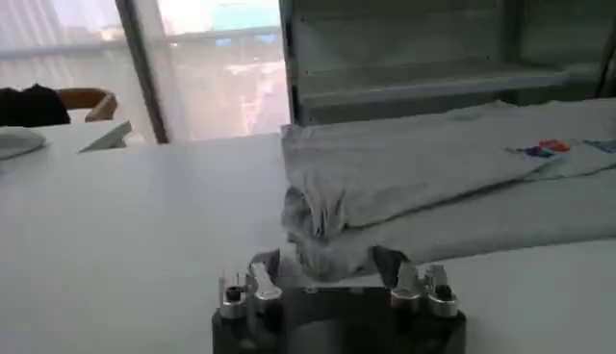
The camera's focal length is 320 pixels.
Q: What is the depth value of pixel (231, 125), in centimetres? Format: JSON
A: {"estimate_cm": 164.0}
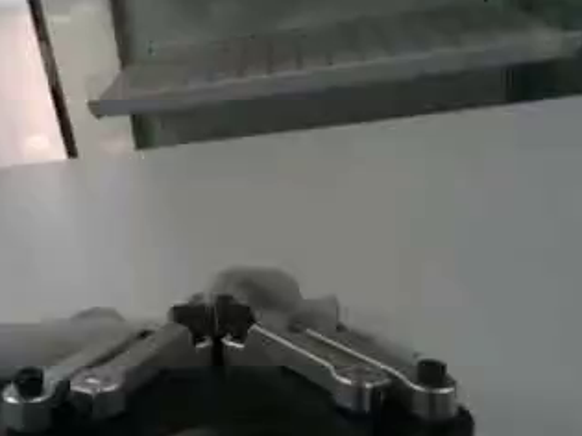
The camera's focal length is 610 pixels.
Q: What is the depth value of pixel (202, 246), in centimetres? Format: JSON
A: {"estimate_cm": 43.6}
